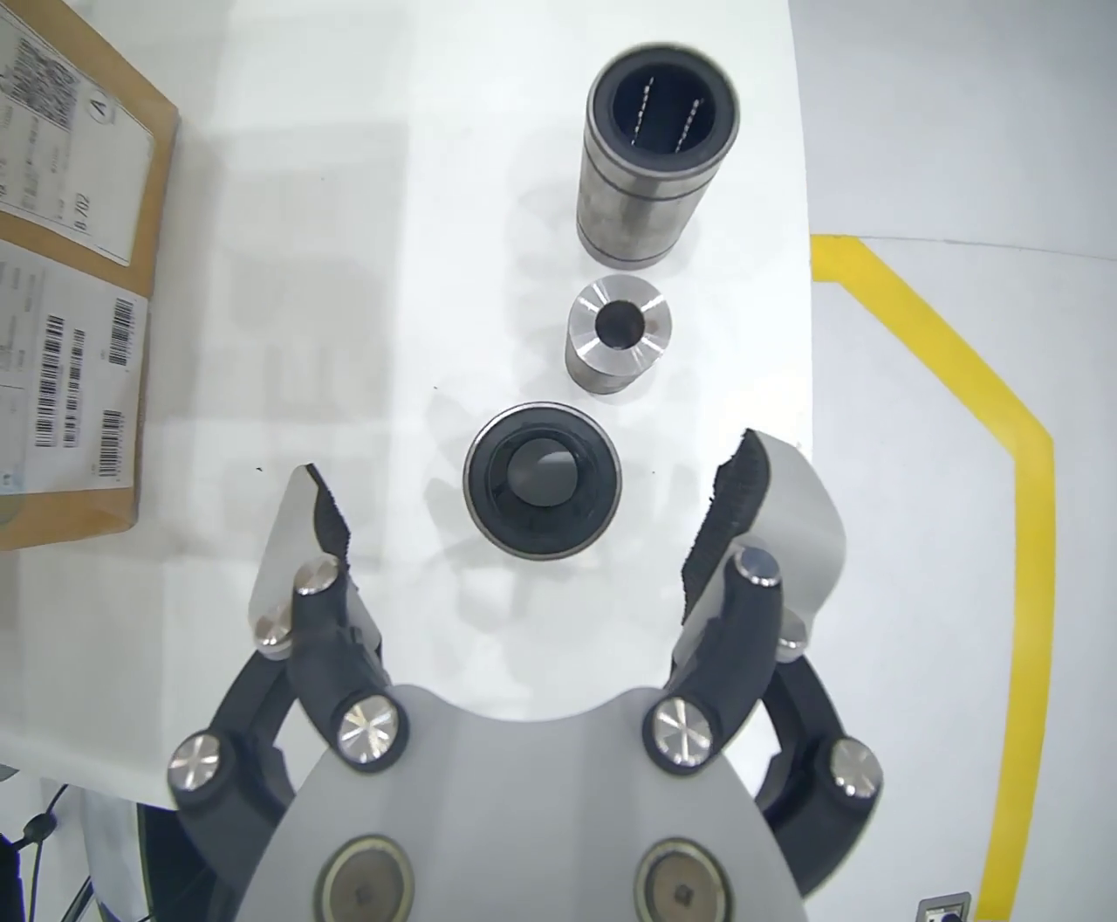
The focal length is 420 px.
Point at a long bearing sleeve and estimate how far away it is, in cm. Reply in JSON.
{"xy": [657, 167], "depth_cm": 13.0}
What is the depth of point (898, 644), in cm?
73.1
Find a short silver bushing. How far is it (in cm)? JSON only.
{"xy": [619, 336], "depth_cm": 15.7}
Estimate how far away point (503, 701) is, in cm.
19.6
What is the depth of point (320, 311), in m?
0.206
